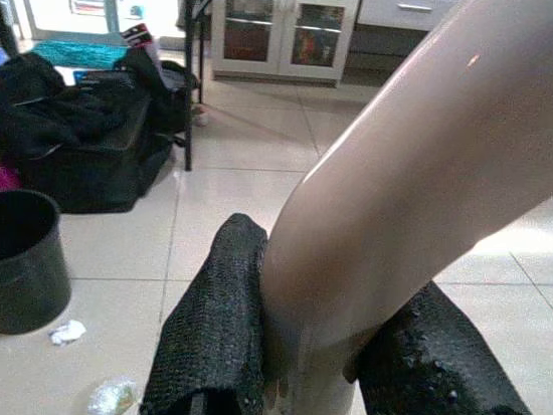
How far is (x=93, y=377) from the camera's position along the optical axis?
0.863 meters

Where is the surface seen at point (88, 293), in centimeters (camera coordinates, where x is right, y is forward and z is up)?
(-47.6, 101.9, -22.0)

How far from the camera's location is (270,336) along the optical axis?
6.8 centimetres

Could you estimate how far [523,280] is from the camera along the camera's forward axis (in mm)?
1200

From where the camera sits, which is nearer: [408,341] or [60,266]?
[408,341]

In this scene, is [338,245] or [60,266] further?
[60,266]

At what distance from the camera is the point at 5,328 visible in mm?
890

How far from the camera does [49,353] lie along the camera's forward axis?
0.893 metres

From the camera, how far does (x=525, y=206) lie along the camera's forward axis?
6.7cm

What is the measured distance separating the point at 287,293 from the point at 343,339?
12 millimetres

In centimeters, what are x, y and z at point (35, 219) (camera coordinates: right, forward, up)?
(-57.5, 95.2, -2.9)

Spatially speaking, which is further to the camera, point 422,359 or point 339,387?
point 339,387

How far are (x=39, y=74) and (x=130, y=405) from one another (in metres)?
0.943

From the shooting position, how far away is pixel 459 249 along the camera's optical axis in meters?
0.062

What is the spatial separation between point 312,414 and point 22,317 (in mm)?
1007

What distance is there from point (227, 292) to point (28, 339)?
1059 millimetres

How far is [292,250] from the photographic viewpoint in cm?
6.0

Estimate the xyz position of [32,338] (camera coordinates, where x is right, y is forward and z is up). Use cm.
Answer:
(-55.9, 91.5, -29.9)

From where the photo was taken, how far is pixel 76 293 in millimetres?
1015

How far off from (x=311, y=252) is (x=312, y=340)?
16 millimetres

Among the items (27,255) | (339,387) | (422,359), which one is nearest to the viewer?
(422,359)

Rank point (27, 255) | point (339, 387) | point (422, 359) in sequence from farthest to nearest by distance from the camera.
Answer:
point (27, 255) → point (339, 387) → point (422, 359)
